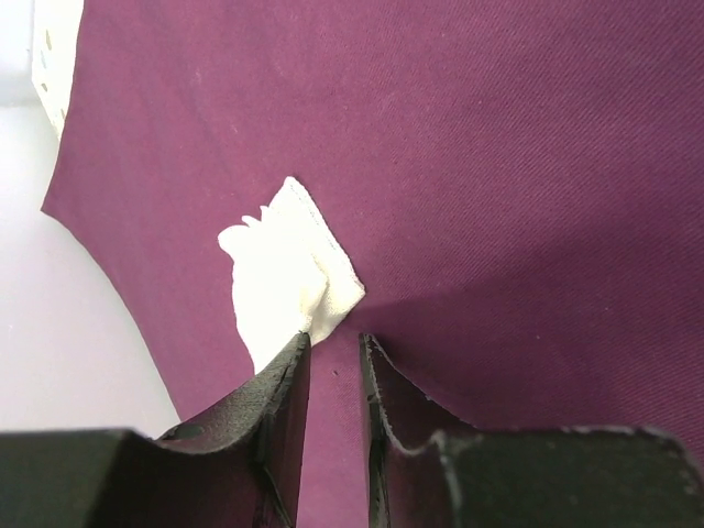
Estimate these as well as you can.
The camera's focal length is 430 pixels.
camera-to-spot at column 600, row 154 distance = 7.9 centimeters
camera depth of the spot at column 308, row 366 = 15.0 centimeters
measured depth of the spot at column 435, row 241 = 11.3 centimeters
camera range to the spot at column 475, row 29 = 8.6 centimeters
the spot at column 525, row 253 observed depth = 9.6 centimeters
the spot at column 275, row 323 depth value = 16.6 centimeters
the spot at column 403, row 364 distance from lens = 14.0 centimeters
